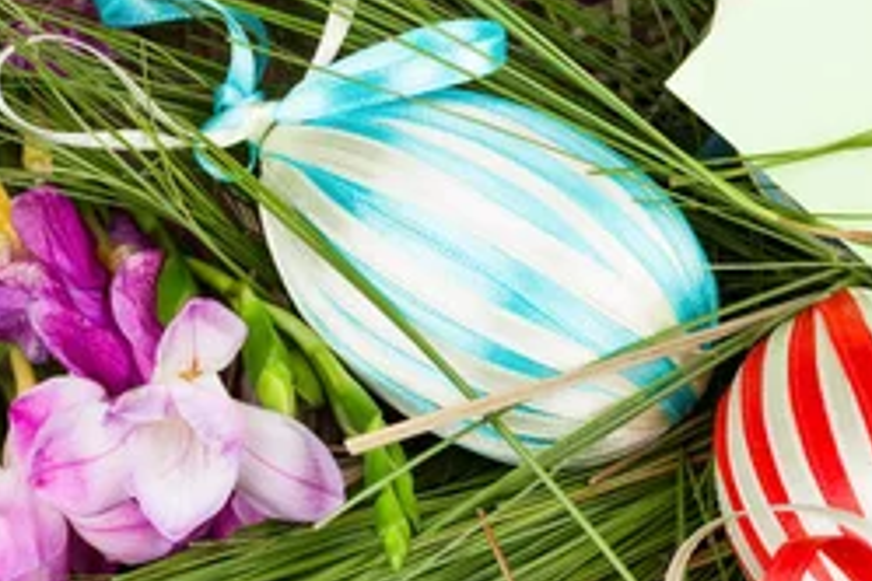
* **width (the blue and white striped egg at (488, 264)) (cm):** 4
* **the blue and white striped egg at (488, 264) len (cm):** 7
